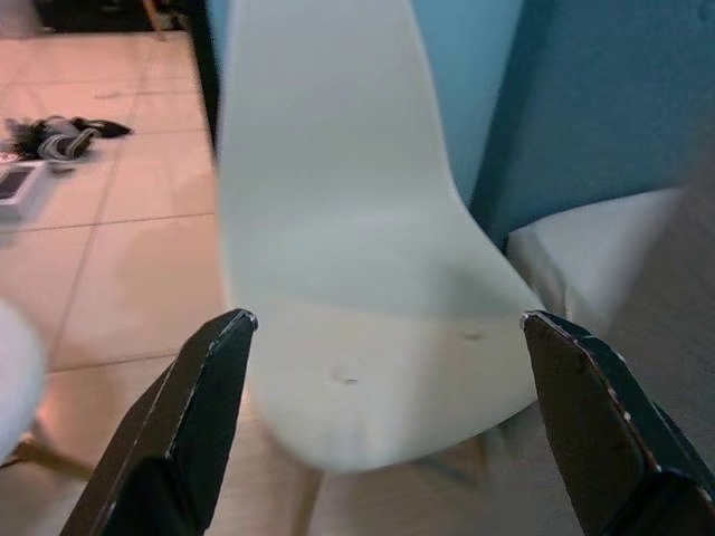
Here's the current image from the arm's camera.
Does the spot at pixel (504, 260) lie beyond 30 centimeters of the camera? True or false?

true

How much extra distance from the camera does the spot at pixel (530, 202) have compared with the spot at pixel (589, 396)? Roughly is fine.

approximately 74 centimeters

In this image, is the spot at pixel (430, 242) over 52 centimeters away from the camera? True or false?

true

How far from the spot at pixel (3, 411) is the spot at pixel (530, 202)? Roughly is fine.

approximately 81 centimeters

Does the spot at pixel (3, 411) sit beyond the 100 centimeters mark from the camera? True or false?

false

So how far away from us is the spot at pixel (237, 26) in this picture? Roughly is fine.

approximately 51 centimeters

